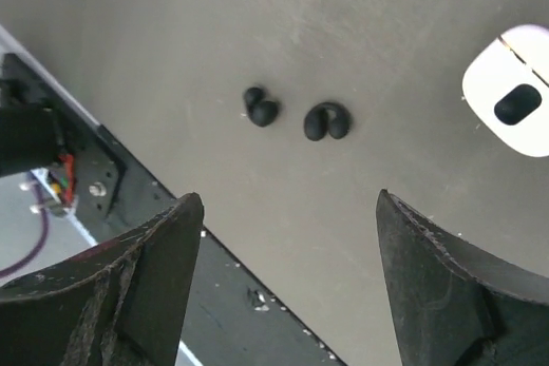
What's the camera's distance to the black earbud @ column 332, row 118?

24.2 cm.

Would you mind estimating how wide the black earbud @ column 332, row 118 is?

1.7 cm.

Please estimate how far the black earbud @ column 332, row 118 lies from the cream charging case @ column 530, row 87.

10.6 cm.

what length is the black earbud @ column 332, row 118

2.7 cm.

